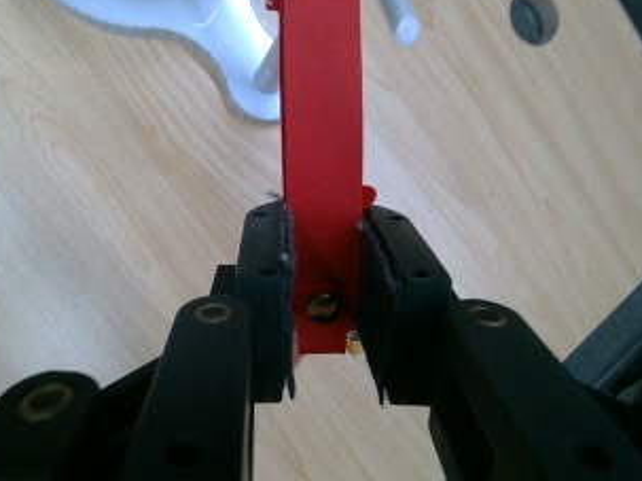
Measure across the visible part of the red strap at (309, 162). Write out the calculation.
Actual span ≈ 1.6 cm
Opposite edges: (282, 163), (361, 161)
Span in the image = √((361 − 282)² + (163 − 161)²) = 79 px
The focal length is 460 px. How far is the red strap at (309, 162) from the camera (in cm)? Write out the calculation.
Depth = focal length × actual span / span in the image = 460 × 1.6 / 79 = 9.3 cm
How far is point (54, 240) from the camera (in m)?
0.306
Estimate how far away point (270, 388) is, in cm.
8.1
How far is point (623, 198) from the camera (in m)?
0.414
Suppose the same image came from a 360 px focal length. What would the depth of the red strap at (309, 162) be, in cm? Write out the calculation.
Depth = focal length × actual span / span in the image = 360 × 1.6 / 79 = 7.3 cm
